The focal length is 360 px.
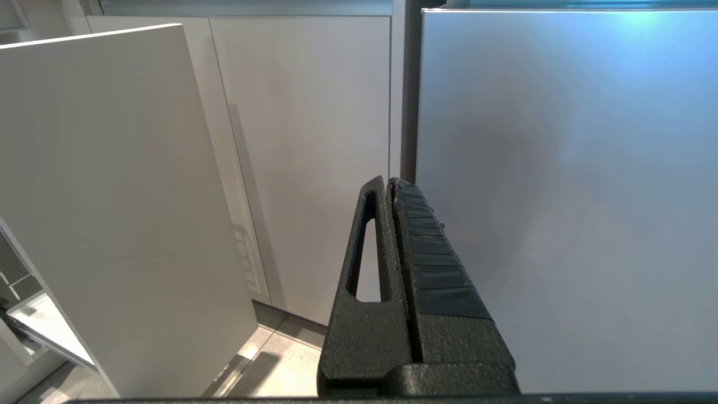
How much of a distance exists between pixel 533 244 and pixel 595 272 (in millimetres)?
75

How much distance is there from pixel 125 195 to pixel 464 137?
1.528 ft

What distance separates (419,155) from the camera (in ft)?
1.500

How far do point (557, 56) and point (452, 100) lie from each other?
109 mm

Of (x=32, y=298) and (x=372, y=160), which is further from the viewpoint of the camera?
(x=32, y=298)

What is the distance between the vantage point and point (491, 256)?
0.477 m

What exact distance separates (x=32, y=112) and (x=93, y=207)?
13.2cm

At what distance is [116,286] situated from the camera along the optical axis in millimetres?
523

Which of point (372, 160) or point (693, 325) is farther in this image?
point (372, 160)

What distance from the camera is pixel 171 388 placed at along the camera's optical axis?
0.667m

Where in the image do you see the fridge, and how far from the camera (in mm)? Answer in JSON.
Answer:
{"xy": [560, 197], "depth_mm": 399}

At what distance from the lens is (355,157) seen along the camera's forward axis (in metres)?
0.596

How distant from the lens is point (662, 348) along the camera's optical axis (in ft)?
1.413

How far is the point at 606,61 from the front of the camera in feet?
1.058

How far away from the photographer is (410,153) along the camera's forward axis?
54.4 centimetres

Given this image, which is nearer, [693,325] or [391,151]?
[693,325]

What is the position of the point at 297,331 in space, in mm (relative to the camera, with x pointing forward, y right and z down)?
(986, -170, 347)

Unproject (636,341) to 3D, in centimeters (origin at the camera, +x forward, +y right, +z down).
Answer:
(44.2, 34.4, 16.9)
